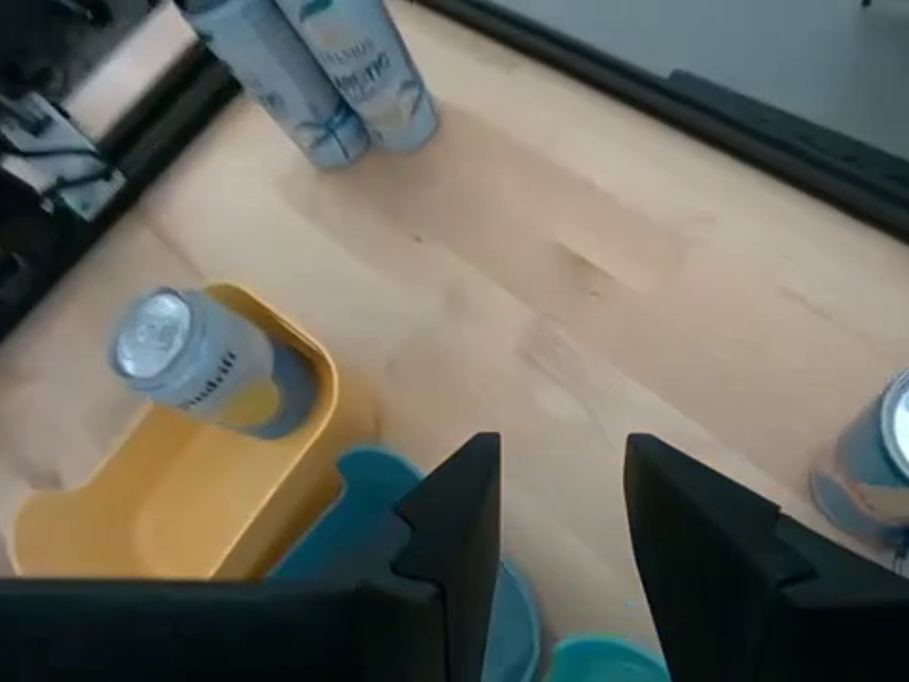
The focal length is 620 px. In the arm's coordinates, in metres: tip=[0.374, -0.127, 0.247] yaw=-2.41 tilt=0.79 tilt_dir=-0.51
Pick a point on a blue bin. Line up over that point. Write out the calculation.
Blue bin: at (379, 474)
Where the gripper would land: (668, 544)
Offset right in the image ≈ -0.143 m
Offset up in the image ≈ 0.033 m
Image right, in the arm's axes = (cos(yaw), sin(yaw)) = (cos(-2.41), sin(-2.41)) = (-0.744, -0.668)
Image up, in the arm's axes = (-sin(yaw), cos(yaw)) = (0.668, -0.744)
Move = offset right × image right + offset up × image up = -0.143 × (-0.744, -0.668) + 0.033 × (0.668, -0.744) = (0.128, 0.071) m
Target = tip + move = (0.374, -0.127) + (0.128, 0.071) = (0.502, -0.056) m
Distance to move = √(0.128² + 0.071²) = 0.146 m
Lined up to begin with (within 0.02 m)? 0.146 ≥ 0.02, so no
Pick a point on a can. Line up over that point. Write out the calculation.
Can: at (194, 357)
Where the gripper would land: (668, 544)
Offset right in the image ≈ -0.219 m
Offset up in the image ≈ 0.085 m
Image right, in the arm's axes = (cos(yaw), sin(yaw)) = (cos(-2.41), sin(-2.41)) = (-0.744, -0.668)
Image up, in the arm's axes = (-sin(yaw), cos(yaw)) = (0.668, -0.744)
Move = offset right × image right + offset up × image up = -0.219 × (-0.744, -0.668) + 0.085 × (0.668, -0.744) = (0.220, 0.083) m
Target = tip + move = (0.374, -0.127) + (0.220, 0.083) = (0.594, -0.044) m
Distance to move = √(0.220² + 0.083²) = 0.235 m
Lined up to begin with (within 0.02 m)? 0.235 ≥ 0.02, so no
